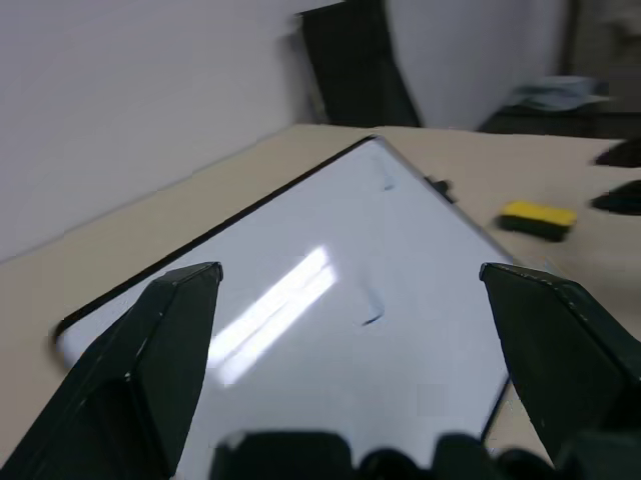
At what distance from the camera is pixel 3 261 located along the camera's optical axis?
557 millimetres

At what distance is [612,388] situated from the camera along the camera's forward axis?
0.061 metres

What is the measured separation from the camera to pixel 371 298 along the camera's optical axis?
0.849 feet

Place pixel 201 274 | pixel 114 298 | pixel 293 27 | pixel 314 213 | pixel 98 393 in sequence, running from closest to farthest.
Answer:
pixel 98 393
pixel 201 274
pixel 114 298
pixel 314 213
pixel 293 27

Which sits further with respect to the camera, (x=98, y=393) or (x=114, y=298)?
(x=114, y=298)

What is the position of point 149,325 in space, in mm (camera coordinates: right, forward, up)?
(-29, 66, -14)

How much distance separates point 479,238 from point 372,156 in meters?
0.115

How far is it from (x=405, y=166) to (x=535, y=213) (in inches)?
6.99

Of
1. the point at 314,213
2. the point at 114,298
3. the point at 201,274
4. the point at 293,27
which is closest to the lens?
the point at 201,274

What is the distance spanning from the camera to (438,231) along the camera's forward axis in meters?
0.318

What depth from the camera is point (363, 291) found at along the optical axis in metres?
0.260

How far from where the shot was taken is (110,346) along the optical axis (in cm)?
6.3

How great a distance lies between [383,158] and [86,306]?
0.831 feet

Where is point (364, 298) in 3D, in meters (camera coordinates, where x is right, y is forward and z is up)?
(0.028, 0.257, -0.037)

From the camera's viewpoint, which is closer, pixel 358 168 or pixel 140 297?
pixel 140 297

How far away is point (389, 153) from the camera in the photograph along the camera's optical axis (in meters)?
0.358

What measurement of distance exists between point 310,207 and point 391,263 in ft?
0.231

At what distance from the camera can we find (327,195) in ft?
0.988

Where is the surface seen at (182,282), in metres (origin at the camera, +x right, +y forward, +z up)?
(-0.028, 0.080, -0.008)

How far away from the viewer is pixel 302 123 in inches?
37.55

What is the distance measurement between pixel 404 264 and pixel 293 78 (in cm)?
75.2

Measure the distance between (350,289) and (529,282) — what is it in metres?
0.178

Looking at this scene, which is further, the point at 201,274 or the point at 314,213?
the point at 314,213
